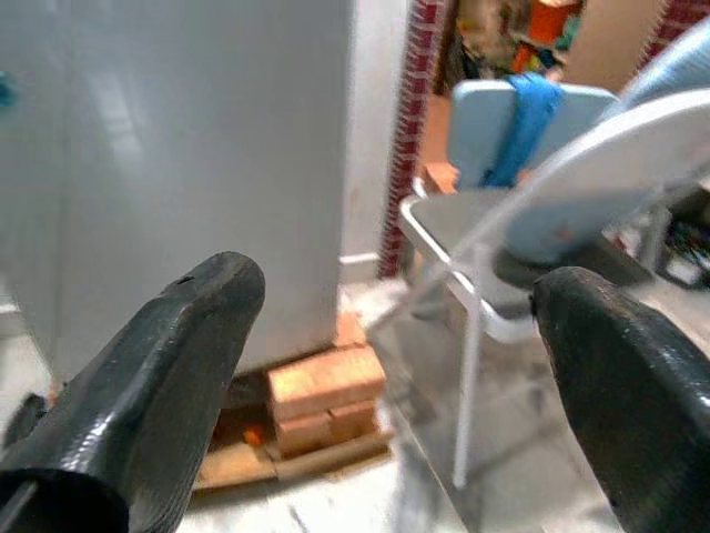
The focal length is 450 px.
* **range to pixel <388, 152>:** 45.3 inches
* **Euclidean pixel <263, 475>–pixel <612, 250>:** 31.2 inches
* **pixel <398, 23> range from camera:** 38.3 inches
* **lens-to-pixel <33, 101> distance:** 17.7 inches
* **camera-to-pixel <263, 475> distance:** 32.5 inches
